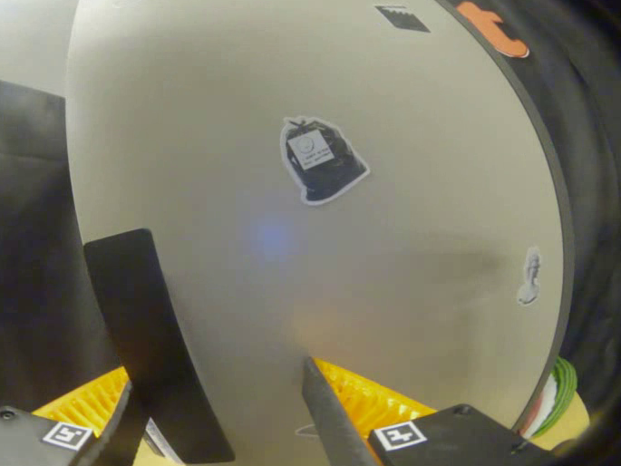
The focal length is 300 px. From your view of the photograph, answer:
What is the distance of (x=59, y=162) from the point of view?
2.149ft

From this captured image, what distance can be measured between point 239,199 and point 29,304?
0.753m

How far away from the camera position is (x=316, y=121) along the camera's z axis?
0.498 ft

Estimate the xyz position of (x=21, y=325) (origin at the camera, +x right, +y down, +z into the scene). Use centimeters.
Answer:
(-66.8, 25.6, 41.6)

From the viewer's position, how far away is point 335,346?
14.8cm

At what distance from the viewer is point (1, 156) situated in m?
0.426

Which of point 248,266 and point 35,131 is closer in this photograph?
point 248,266

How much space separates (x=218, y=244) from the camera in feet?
0.463

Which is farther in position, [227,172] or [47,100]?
[47,100]

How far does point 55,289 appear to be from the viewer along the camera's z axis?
0.569 meters

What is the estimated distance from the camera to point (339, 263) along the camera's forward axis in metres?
0.150

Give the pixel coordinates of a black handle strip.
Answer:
[150, 333]

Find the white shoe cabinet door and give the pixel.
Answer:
(290, 79)

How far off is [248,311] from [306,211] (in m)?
0.064

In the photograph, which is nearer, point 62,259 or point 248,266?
point 248,266

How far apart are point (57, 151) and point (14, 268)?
0.461 m

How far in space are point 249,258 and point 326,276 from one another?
0.132 ft

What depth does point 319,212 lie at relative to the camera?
15.0cm

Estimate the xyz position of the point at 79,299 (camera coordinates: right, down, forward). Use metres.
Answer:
(-0.645, 0.218, 0.636)
